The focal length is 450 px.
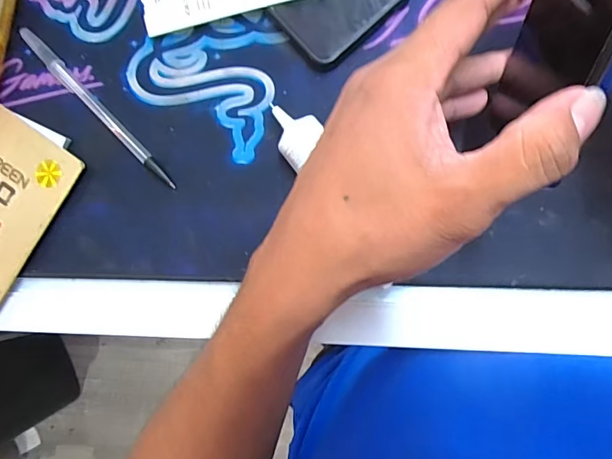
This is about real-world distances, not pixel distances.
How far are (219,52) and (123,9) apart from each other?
0.264 ft

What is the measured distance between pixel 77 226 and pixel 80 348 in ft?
4.010

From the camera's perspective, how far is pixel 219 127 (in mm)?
309

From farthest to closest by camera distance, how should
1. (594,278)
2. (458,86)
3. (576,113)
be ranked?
(594,278) > (458,86) > (576,113)

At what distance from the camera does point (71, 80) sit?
0.320 m

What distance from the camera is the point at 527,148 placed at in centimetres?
14.9

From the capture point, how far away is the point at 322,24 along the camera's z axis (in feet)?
0.958

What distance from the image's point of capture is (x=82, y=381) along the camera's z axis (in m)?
1.367

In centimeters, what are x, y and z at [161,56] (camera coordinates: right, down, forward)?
(-10.2, -12.1, 31.9)

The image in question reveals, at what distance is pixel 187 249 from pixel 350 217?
16.8cm

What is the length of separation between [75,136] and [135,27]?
0.290 feet

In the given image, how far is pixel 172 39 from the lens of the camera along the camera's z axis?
32.0 cm

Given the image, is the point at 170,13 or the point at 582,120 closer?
the point at 582,120

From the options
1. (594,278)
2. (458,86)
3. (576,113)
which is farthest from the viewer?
(594,278)

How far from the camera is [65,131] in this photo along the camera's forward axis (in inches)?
12.65

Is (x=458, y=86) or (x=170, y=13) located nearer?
(x=458, y=86)

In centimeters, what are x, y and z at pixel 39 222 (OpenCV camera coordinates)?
(-18.7, -0.4, 31.3)

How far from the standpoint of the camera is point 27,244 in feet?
1.023

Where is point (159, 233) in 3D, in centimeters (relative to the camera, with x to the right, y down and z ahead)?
(-10.1, 0.3, 31.1)

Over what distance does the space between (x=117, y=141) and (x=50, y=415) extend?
132.7 centimetres

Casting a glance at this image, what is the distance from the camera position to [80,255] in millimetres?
318

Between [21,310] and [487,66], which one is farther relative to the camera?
[21,310]

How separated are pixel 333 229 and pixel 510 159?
0.068 meters
